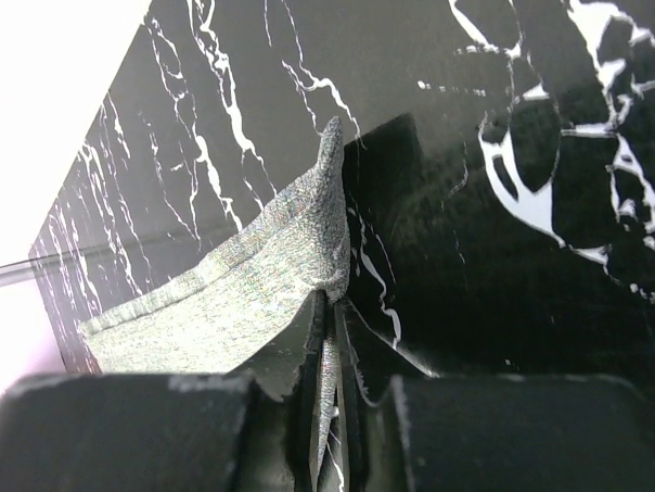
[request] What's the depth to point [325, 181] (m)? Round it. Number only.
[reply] 0.13
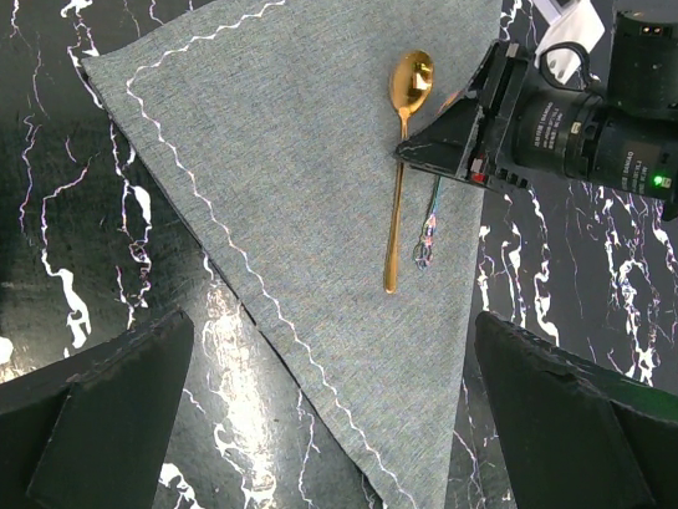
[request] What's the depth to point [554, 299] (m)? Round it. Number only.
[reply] 0.51
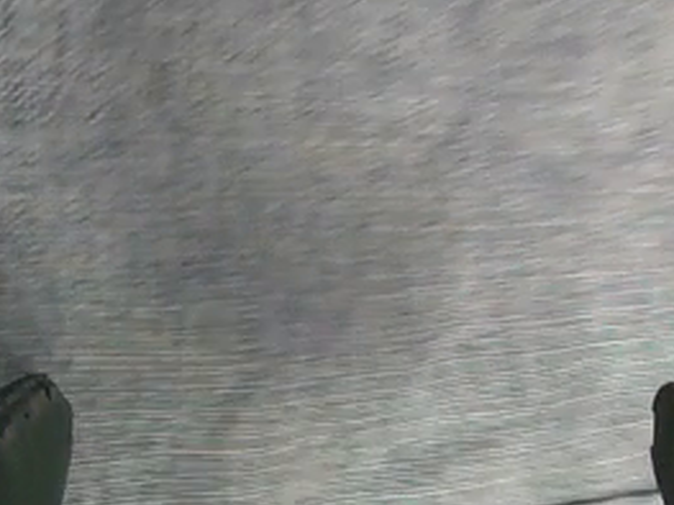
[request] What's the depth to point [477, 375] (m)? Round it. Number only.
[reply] 0.20
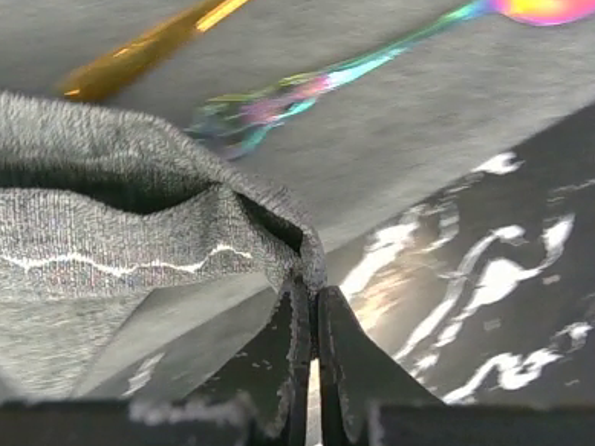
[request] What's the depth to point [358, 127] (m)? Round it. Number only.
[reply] 0.20
